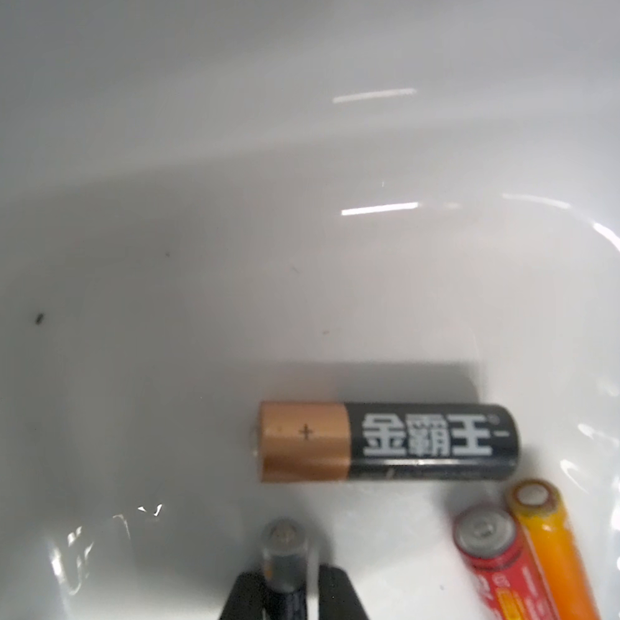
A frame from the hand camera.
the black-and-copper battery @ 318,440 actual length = 5 centimetres
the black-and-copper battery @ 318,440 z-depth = 8 centimetres
